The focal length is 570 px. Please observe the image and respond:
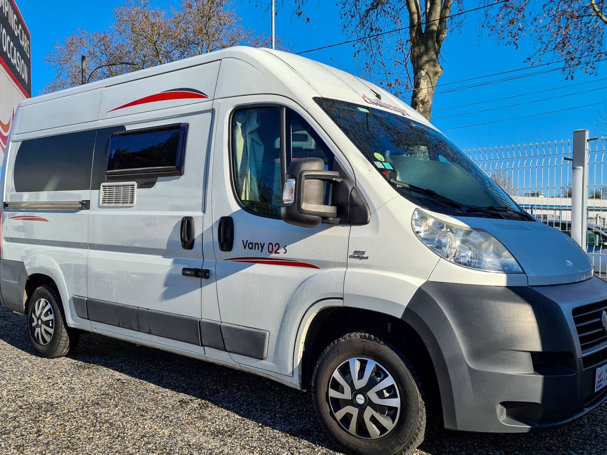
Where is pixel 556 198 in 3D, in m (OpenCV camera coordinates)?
(2.74, -0.31, 6.12)

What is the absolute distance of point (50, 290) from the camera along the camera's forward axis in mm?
5595

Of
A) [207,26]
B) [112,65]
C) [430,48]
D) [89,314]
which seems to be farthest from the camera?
[207,26]

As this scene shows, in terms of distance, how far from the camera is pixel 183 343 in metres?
4.22

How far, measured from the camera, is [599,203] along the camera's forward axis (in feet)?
19.2

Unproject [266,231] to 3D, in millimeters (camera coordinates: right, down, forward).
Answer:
(-239, 25, 3668)

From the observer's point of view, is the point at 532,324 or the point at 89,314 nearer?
the point at 532,324

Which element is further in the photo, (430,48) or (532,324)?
(430,48)

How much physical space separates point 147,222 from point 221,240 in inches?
33.9

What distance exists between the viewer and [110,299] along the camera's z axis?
4.77 meters

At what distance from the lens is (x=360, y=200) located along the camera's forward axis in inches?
129

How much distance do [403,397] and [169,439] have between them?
5.11 feet

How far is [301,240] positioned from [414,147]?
1.04 meters

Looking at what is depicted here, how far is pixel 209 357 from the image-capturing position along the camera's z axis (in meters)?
4.07

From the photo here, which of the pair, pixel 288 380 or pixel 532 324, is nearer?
pixel 532 324

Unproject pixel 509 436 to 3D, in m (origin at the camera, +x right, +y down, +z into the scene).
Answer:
(1.40, 1.42, 3.80)

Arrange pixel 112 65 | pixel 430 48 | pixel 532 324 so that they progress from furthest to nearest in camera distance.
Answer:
pixel 112 65 > pixel 430 48 > pixel 532 324

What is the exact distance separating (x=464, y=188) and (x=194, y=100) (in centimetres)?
209

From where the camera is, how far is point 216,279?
395 cm

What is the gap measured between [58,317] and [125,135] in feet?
6.56

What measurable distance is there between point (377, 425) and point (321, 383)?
1.35 ft

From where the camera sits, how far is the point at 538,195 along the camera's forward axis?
614cm

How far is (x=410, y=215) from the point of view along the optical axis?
10.2 feet
